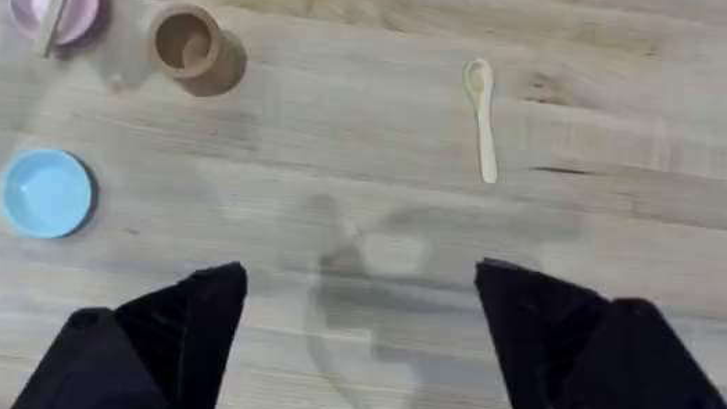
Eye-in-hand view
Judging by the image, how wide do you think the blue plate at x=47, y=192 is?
I'd put it at 0.084 meters.
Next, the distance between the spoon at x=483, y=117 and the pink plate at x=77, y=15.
Roughly 0.370 meters in a straight line.
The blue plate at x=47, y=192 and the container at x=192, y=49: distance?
It's about 0.181 meters.
